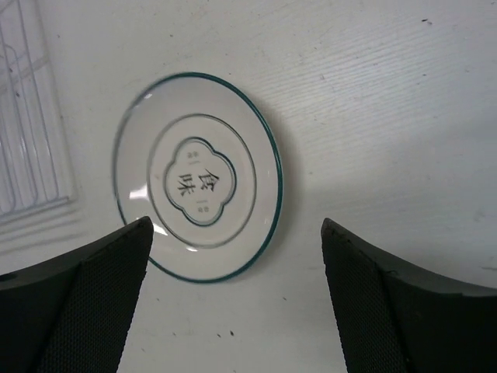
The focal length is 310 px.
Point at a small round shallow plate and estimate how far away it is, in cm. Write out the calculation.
Pixel: (197, 166)
Opposite edges: (197, 73), (197, 281)
Apparent size = 281 - 73 = 208 px
Real size ~ 20.3 cm
Depth = focal length * real size / apparent size = 310 * 20.3 / 208 = 30.3 cm
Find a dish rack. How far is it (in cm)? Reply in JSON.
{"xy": [36, 184], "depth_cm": 43.5}
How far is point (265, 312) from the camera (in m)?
0.289
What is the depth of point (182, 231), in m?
0.318
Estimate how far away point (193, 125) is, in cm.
29.6
